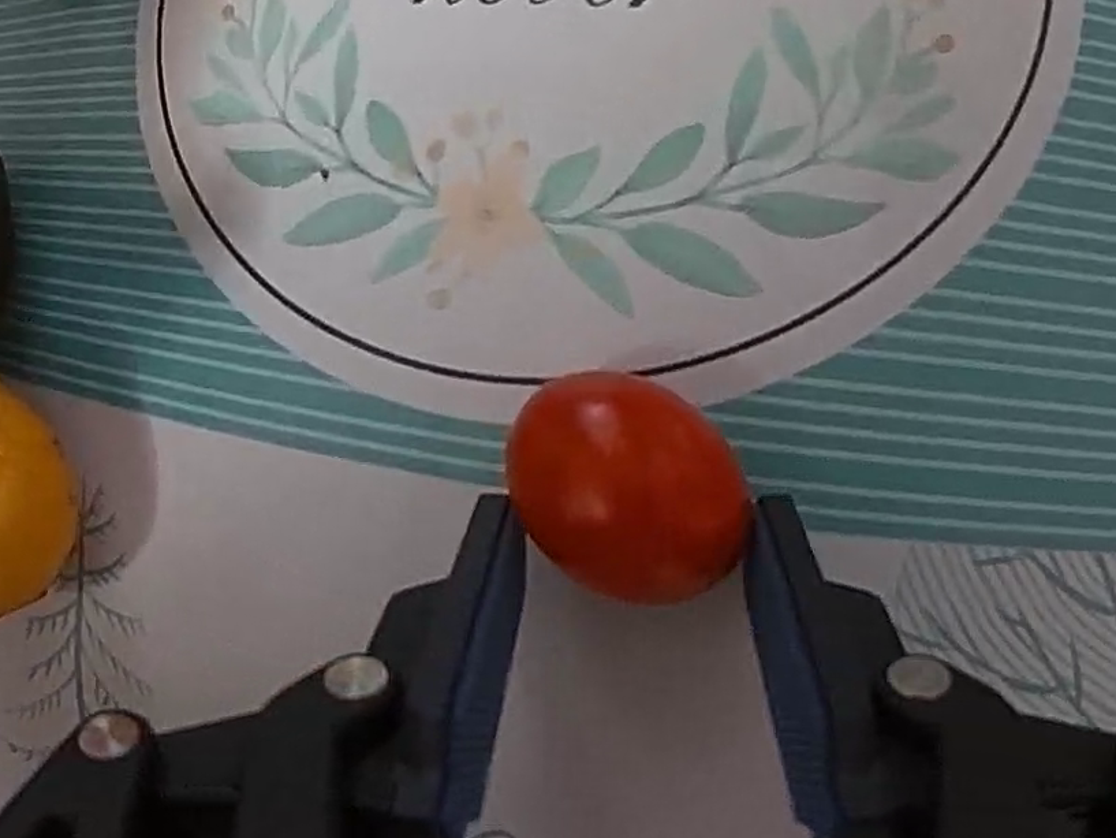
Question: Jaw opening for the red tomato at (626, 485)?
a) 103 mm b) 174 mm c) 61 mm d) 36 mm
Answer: d

